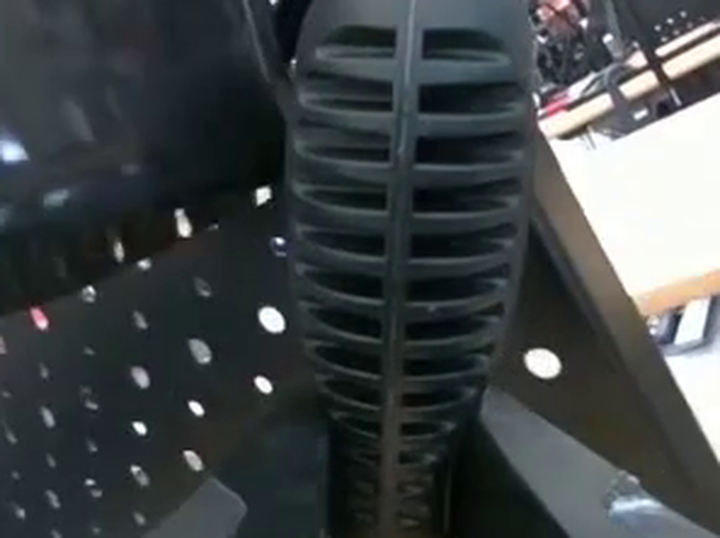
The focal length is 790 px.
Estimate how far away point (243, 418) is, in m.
0.17
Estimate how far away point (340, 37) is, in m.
0.08
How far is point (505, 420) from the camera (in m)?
0.09
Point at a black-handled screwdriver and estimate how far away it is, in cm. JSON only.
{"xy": [406, 195], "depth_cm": 7.5}
